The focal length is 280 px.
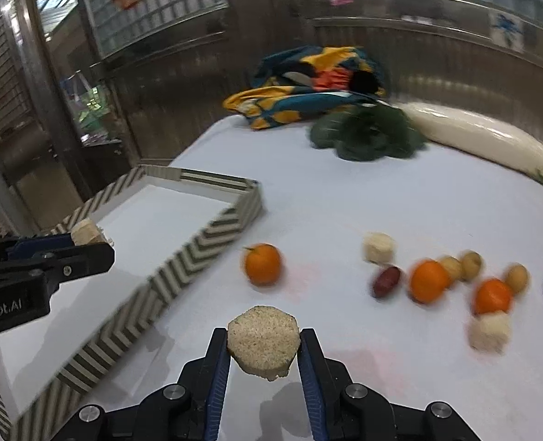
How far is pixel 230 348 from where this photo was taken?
0.102 m

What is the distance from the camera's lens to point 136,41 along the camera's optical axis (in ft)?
2.503

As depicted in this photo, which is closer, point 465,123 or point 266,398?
point 266,398

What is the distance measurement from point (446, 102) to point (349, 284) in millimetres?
557

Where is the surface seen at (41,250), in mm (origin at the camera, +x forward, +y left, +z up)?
(136, 146, -12)

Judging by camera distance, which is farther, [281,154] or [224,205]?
[281,154]

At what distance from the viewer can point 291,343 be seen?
10.0 cm

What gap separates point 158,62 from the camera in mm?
796

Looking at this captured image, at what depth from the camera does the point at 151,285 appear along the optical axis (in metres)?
0.197

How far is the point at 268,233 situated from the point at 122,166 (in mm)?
1516

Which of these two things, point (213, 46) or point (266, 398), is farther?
point (213, 46)

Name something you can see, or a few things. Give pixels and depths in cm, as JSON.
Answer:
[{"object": "lone orange", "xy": [263, 264], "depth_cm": 21.0}, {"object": "tray", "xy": [183, 271], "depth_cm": 22.3}]

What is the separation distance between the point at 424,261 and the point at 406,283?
1.13 inches

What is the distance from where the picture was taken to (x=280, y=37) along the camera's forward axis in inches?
23.56

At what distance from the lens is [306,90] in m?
0.499

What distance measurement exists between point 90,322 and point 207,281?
120 millimetres

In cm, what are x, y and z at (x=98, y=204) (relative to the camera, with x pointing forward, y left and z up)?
(35.0, 24.3, 3.1)

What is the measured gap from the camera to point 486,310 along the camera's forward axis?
15.3 cm
